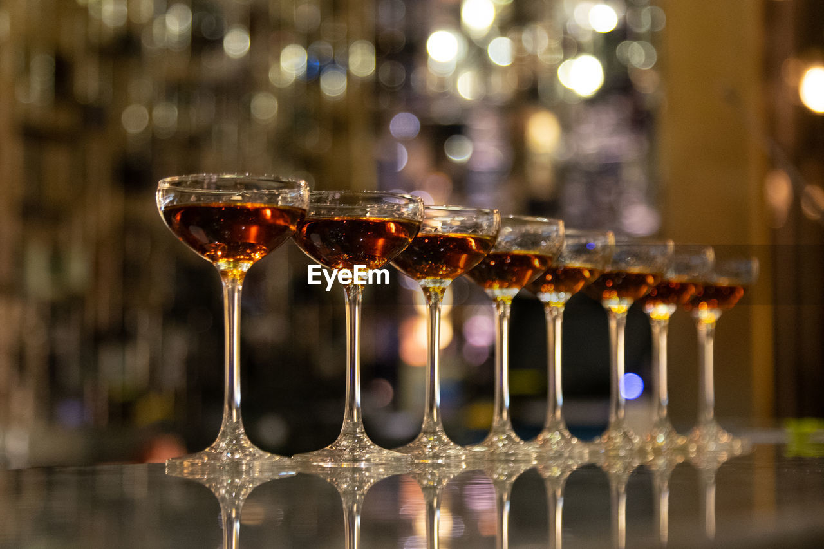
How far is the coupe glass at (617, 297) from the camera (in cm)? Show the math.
Opposite edges: (634, 242), (598, 450)
Actual size ≈ 15.0 cm
Size in pixels = √((634 - 598)² + (450 - 242)²) = 211 px
Focal length ≈ 2050 px
Distance = focal length · actual size / size in pixels = 2050 · 15.0 / 211 = 145.7 cm
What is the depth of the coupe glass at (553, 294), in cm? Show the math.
Opposite edges: (577, 230), (542, 452)
Actual size ≈ 15.7 cm
Size in pixels = √((577 - 542)² + (452 - 230)²) = 225 px
Distance = focal length · actual size / size in pixels = 2050 · 15.7 / 225 = 143.0 cm
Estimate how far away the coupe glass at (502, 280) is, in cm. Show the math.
Opposite edges: (521, 216), (485, 454)
Actual size ≈ 16.2 cm
Size in pixels = √((521 - 485)² + (454 - 216)²) = 241 px
Distance = focal length · actual size / size in pixels = 2050 · 16.2 / 241 = 137.8 cm
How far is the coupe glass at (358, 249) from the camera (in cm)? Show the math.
Opposite edges: (360, 191), (341, 466)
Actual size ≈ 17.4 cm
Size in pixels = √((360 - 341)² + (466 - 191)²) = 276 px
Distance = focal length · actual size / size in pixels = 2050 · 17.4 / 276 = 129.2 cm
